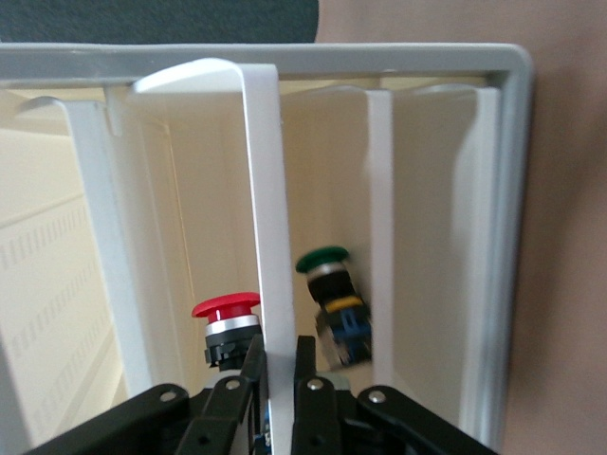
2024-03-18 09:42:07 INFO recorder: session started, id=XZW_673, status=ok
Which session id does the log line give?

XZW_673

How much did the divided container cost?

The photo doesn't show what the container cost, so I can't tell.

distance from camera to the point at 260,282 (millimeters)?

136 mm

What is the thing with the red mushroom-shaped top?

It looks like a push button switch, like the kind used for an emergency stop.

What's the depth to the spot near 270,238 (millimeters)?

133 mm

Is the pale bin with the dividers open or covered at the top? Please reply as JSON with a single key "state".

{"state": "open"}

Please tell me whether the point at 101,162 or the green button near 332,302 is farther from the camera.

the green button near 332,302

Compare the depth of the point at 214,325 and the point at 299,312. Which is farther?

the point at 299,312

